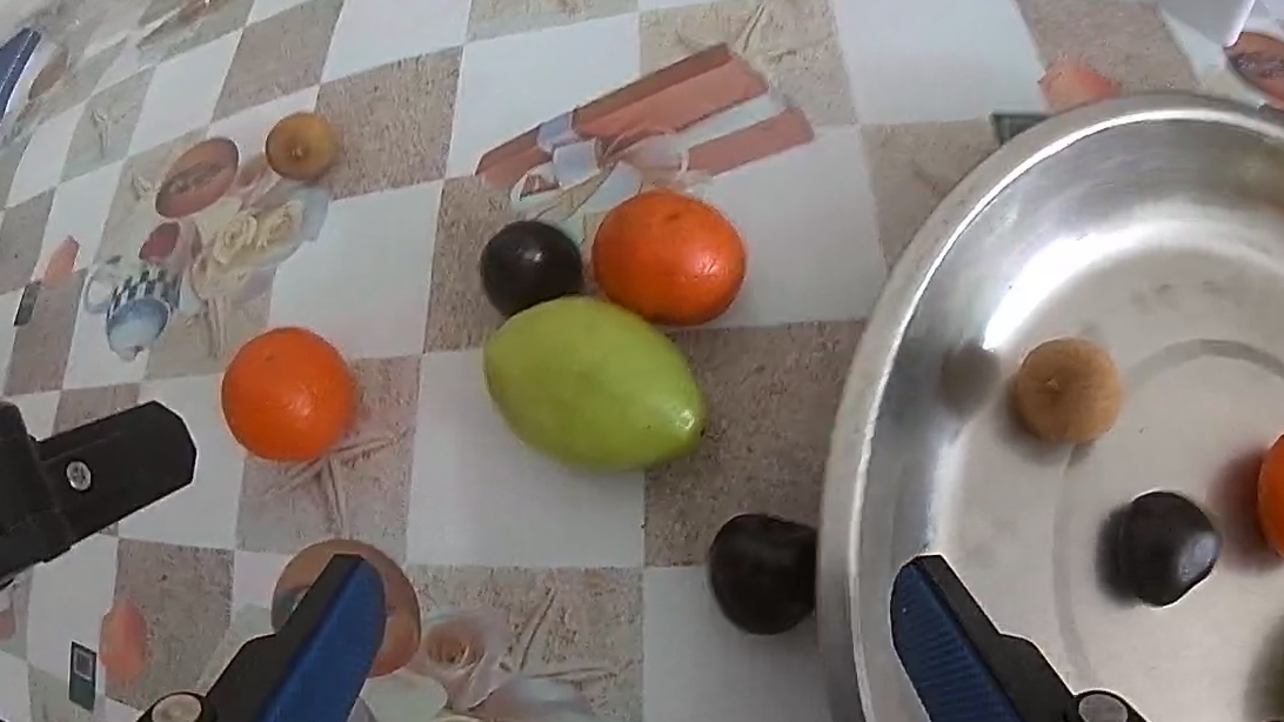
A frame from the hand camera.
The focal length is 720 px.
viewer distance to the metal plate: 16.0 cm.
the green fruit at pixel (587, 381) width, estimated: 4.1 cm.
estimated 3D distance, the green fruit at pixel (587, 381) to the metal plate at pixel (1188, 243): 17.4 cm.
range to the green fruit at pixel (587, 381): 15.5 cm.
